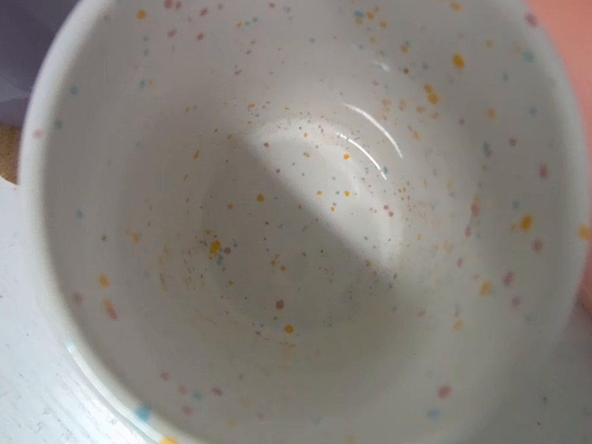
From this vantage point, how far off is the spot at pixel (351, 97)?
11.7 centimetres

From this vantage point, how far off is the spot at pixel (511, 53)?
6.5 centimetres

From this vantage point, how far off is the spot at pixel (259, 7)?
8.4 centimetres

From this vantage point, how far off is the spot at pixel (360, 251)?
14.1 centimetres

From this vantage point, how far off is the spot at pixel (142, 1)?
6.9 centimetres

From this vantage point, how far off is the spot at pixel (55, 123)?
6.3 centimetres

